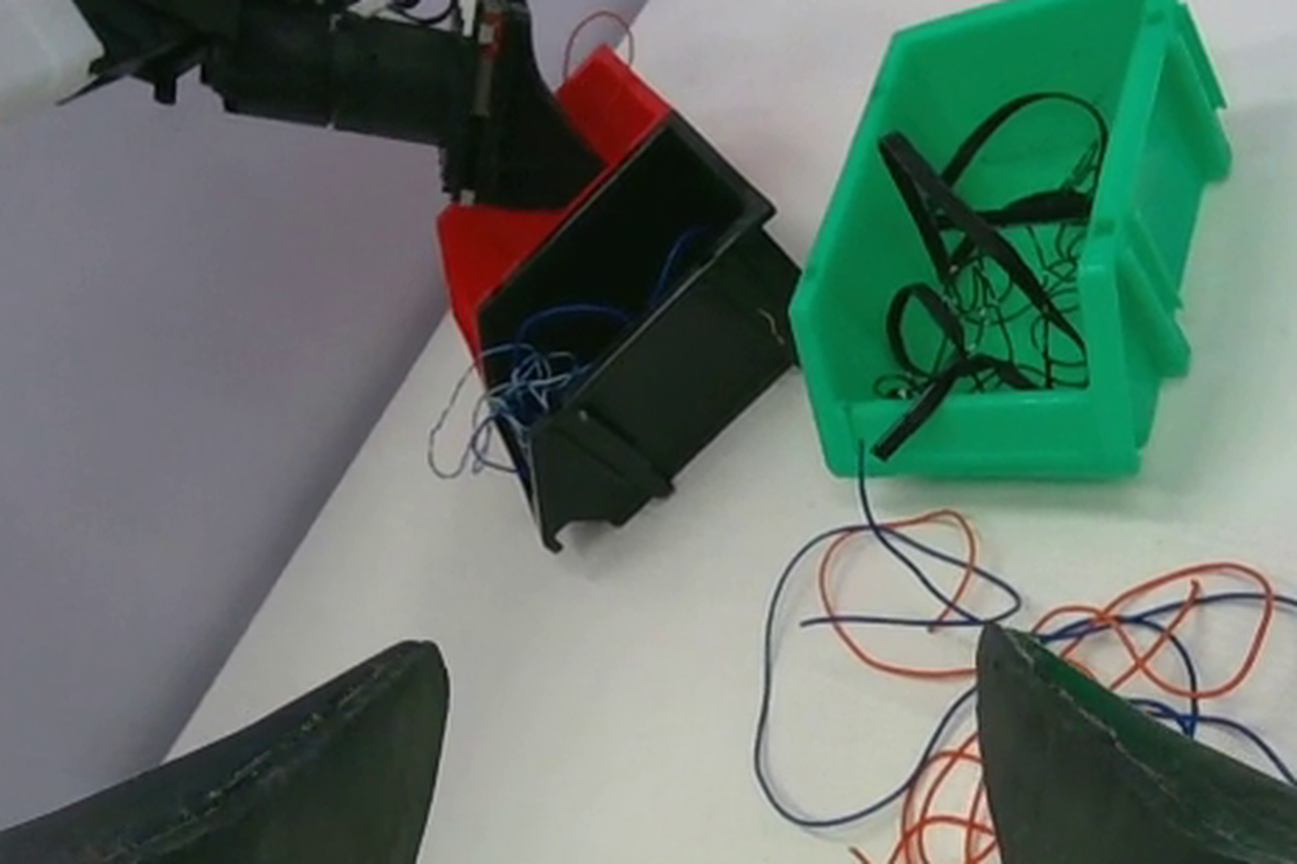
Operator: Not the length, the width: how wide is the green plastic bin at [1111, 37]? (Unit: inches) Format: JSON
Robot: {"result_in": 5.3}
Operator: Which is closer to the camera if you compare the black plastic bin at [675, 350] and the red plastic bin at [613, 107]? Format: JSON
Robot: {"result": "black plastic bin"}
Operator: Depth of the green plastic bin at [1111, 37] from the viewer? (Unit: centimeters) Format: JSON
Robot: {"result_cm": 40.0}
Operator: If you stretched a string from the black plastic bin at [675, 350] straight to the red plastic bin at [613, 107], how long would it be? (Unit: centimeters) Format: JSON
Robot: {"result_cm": 20.4}
